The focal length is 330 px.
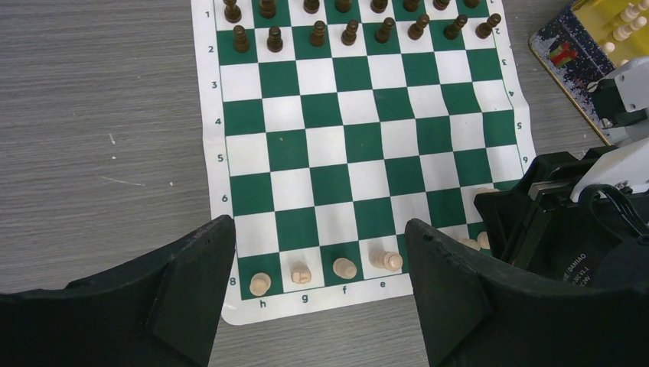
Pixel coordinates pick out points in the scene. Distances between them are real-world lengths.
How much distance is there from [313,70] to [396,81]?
0.09 meters

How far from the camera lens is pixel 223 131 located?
30.7 centimetres

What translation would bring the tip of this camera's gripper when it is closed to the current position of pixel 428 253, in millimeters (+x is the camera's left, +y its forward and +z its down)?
(-39, -35, 6)

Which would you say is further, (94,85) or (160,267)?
(94,85)

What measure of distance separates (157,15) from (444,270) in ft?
1.15

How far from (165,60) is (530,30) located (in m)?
0.39

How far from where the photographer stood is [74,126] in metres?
0.29

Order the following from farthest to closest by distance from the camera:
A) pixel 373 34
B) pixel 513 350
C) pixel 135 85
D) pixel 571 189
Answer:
pixel 373 34
pixel 135 85
pixel 571 189
pixel 513 350

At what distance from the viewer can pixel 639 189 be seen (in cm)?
18.7

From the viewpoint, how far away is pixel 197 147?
0.999ft

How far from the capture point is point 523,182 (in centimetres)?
21.9

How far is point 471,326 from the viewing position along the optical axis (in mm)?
81

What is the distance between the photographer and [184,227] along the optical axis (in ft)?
0.96

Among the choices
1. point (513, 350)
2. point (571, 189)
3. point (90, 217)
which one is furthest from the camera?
point (90, 217)

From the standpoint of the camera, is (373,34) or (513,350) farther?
(373,34)

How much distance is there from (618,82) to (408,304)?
0.23 m

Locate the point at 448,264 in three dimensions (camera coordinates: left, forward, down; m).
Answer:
(-0.036, 0.096, 0.023)

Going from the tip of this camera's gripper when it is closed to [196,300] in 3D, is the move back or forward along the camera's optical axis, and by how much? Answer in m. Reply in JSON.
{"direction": "back", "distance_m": 0.045}

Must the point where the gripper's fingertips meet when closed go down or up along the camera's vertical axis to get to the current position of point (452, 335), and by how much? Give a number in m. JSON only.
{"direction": "down", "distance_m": 0.025}

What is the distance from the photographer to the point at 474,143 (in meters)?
0.34

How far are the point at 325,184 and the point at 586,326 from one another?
267mm

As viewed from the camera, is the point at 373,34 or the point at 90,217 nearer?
the point at 90,217

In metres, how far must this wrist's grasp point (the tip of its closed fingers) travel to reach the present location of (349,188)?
0.17

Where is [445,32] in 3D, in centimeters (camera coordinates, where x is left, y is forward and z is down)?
(-13.0, 35.1, -16.4)

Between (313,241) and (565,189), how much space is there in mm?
195

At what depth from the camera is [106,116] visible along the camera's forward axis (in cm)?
29.8

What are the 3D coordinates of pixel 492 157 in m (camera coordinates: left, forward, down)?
(-0.174, 0.340, -0.030)
